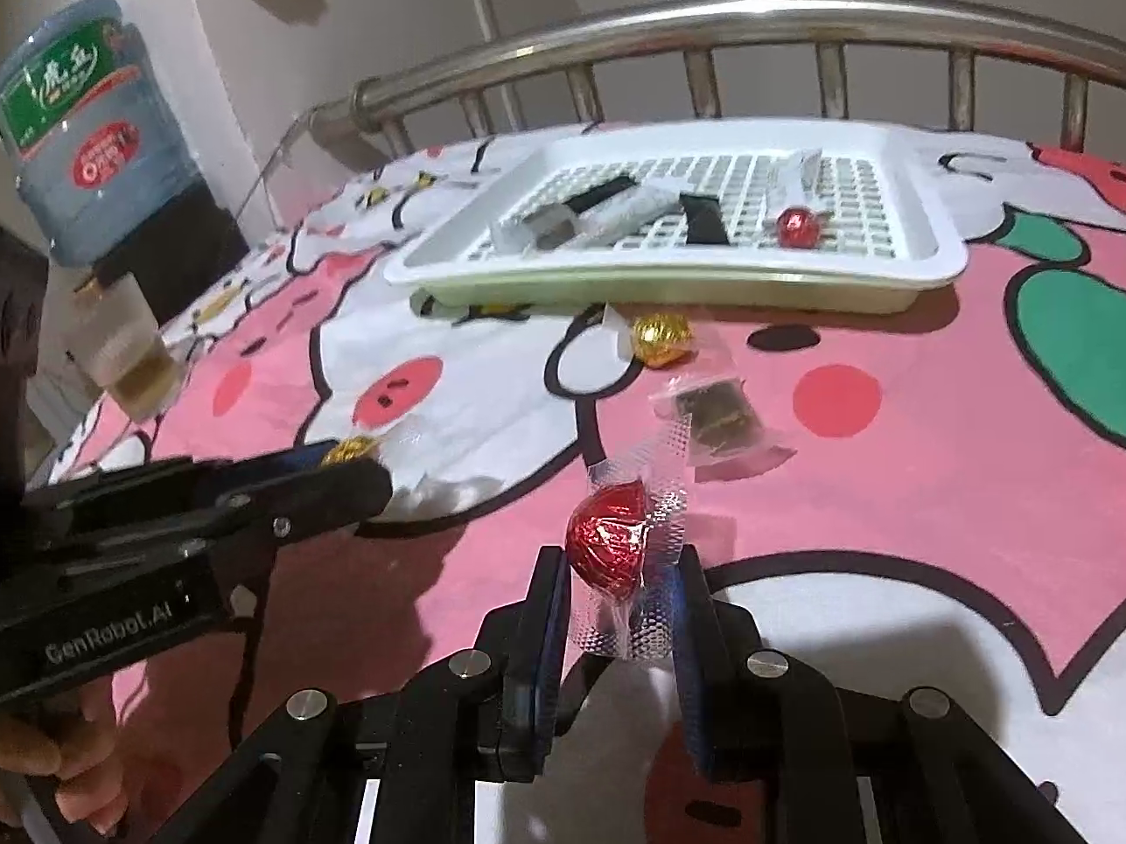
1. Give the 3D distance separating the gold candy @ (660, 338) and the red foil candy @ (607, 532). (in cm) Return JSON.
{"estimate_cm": 12.7}
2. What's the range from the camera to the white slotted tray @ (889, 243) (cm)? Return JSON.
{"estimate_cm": 24.8}
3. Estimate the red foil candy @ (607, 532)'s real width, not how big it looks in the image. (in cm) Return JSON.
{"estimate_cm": 1.7}
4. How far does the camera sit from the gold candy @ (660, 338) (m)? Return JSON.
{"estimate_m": 0.221}
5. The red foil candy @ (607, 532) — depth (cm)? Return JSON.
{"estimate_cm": 11.0}
